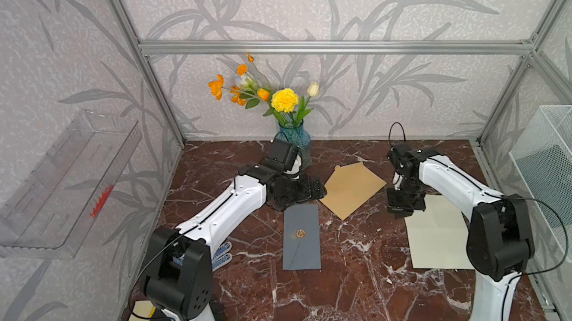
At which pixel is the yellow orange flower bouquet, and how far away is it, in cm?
(247, 88), 102.9 cm
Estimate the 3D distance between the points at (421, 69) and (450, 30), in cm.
14.1
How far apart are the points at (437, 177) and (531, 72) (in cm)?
64.3
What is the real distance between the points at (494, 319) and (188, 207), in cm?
90.1
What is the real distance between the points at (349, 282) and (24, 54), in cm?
89.3
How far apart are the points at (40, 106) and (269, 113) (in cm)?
53.8
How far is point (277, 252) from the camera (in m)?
0.94
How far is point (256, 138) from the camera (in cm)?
125.1
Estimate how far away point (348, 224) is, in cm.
99.5
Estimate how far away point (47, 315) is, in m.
0.67
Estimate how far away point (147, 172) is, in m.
1.05
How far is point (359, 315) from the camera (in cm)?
82.5
